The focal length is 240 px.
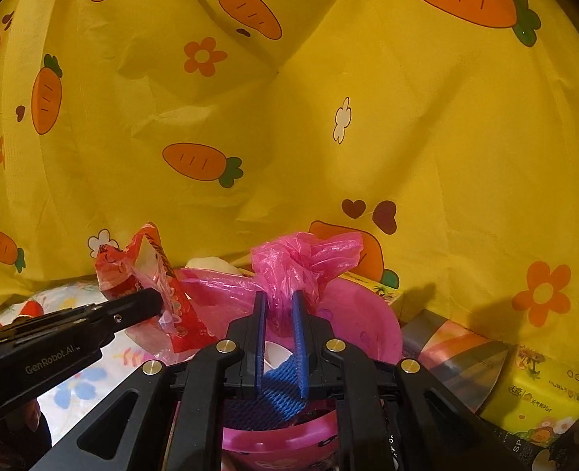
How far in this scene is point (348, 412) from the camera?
52mm

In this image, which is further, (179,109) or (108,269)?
(179,109)

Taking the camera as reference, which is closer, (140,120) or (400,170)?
(400,170)

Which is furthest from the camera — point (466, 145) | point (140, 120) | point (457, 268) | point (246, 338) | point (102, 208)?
point (140, 120)

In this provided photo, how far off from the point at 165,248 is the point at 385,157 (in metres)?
0.424

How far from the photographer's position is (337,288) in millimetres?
281

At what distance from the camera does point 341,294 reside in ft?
0.909

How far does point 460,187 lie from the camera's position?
227 mm

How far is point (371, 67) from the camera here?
257 millimetres

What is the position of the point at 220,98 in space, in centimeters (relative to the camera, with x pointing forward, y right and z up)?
(41.3, -13.4, 27.2)

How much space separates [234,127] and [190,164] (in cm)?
11.7

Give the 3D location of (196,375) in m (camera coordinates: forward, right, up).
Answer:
(0.061, -0.028, -0.042)

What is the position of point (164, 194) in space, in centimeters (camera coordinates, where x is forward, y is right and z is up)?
(44.8, -25.5, 8.5)

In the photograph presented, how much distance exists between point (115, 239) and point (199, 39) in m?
0.406

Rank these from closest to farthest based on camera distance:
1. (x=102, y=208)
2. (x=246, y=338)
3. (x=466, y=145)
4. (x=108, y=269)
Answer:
(x=246, y=338) → (x=108, y=269) → (x=466, y=145) → (x=102, y=208)

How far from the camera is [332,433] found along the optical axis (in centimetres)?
10.4

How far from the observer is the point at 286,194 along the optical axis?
0.504m

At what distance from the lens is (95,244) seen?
33.3 centimetres

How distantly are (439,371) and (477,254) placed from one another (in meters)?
0.143

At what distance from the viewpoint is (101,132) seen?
334mm

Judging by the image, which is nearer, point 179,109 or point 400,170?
point 400,170

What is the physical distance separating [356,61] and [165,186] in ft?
1.378

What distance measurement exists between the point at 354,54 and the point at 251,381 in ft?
1.253
